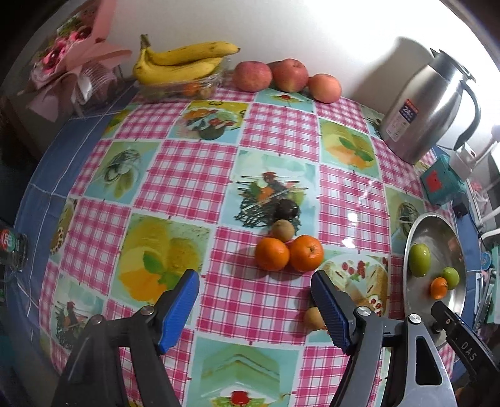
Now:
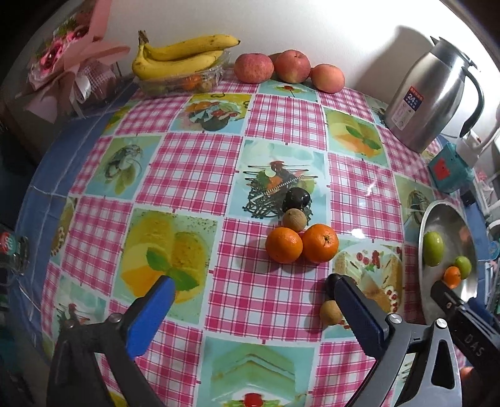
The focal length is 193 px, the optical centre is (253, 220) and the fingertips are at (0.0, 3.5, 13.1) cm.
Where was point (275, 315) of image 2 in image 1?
[262, 319]
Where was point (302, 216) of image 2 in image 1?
[289, 227]
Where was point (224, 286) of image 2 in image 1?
[215, 290]
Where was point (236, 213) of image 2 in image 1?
[228, 222]
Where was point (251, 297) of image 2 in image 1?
[239, 301]
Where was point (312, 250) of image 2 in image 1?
[297, 260]
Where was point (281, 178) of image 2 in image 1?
[272, 189]
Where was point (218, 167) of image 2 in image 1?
[213, 176]
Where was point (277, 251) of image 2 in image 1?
[265, 260]
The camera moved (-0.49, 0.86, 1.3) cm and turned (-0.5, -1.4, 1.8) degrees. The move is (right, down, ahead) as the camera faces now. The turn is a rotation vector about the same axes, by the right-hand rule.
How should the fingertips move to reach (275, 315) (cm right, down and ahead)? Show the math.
In image 1: (262, 319)
Lens distortion: small
With the camera's turn undone = (262, 319) rotated by (0.5, 1.4, -1.8) degrees = (270, 317)
Shift in x = 270 − 275 = -5 px, too small to triangulate
Estimated depth ≈ 17.7 cm
Right of the camera ≈ 2.3 cm
Down from the camera ≈ 9.6 cm
Offset = (right, down, depth) − fingertips = (2.3, 9.6, 17.7) − (0.0, 3.5, 13.1) = (2.3, 6.1, 4.6) cm
Is that point where the fingertips would close? no
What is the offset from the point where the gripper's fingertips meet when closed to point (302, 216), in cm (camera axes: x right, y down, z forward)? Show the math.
In image 1: (289, 227)
Lens distortion: small
With the camera's turn undone = (289, 227) rotated by (0.5, 1.4, -1.8) degrees = (294, 224)
Shift in x = 294 − 302 = -8 px, too small to triangulate
Estimated depth ≈ 19.4 cm
Right of the camera = (x − centre x) × depth / focal length = (302 − 253) × 19.4 / 193 = 4.9 cm
Down from the camera = (y − centre y) × depth / focal length = (216 − 220) × 19.4 / 193 = -0.4 cm
Offset = (right, down, depth) − fingertips = (4.9, -0.4, 19.4) − (0.0, 3.5, 13.1) = (4.9, -3.9, 6.3) cm
Is that point where the fingertips would close? no
